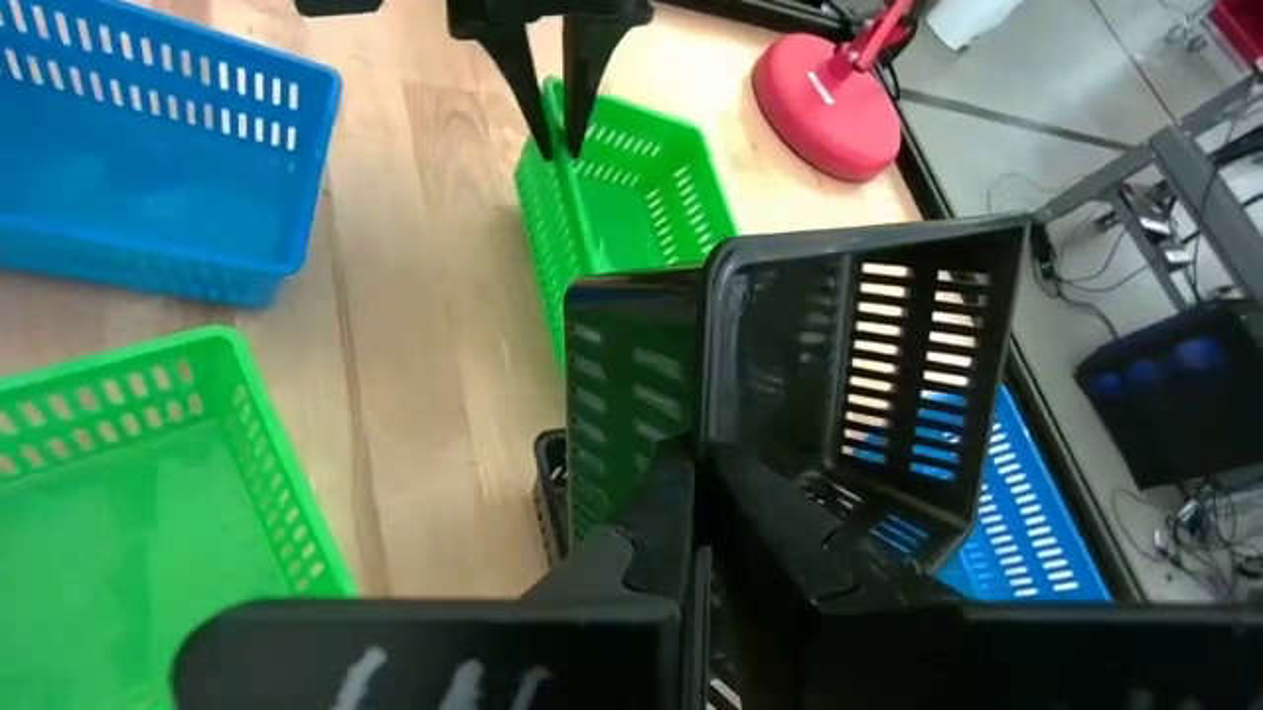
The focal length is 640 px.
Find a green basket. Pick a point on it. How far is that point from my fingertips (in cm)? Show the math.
Where the fingertips would meet: pixel (697, 466), depth ≈ 10.9 cm
Green basket: pixel (624, 208), depth ≈ 40.1 cm
Forward = object depth − fingertip depth = 40.1 − 10.9 = 29.2 cm
Right of the fingertips ≈ -1.7 cm
Down from the fingertips ≈ -11.2 cm
Straight-line distance = √(forward² + right² + down²) = √(29.2² + (-1.7)² + (-11.2)²) = 31.3 cm
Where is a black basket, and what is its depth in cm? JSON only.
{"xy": [810, 352], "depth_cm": 21.4}
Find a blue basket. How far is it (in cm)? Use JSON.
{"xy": [168, 119], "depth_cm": 29.0}
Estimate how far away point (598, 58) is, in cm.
26.5
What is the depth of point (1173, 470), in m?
2.01
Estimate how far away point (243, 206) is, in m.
0.30
